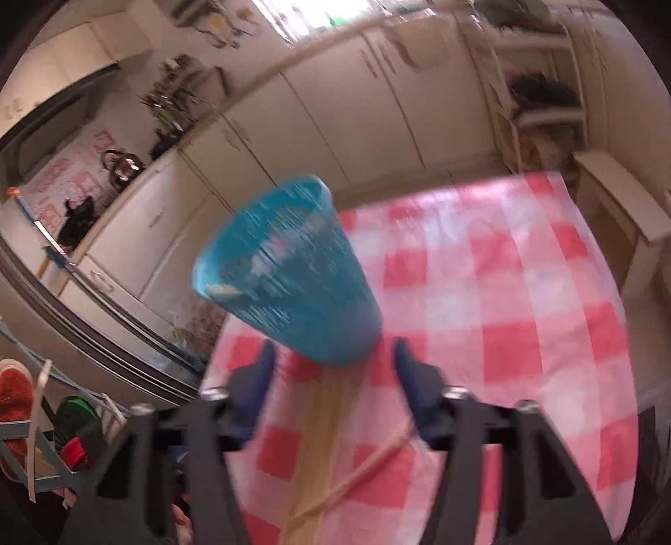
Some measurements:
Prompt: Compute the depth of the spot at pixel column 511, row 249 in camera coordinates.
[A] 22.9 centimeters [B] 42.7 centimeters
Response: [A]

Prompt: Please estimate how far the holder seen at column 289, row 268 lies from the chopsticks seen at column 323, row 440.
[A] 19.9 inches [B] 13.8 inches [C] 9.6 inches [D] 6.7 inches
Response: [D]

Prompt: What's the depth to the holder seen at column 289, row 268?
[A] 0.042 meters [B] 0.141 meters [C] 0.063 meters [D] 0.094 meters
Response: [B]

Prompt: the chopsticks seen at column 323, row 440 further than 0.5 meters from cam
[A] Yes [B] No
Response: [B]

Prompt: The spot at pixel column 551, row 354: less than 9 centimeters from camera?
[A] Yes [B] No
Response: [B]

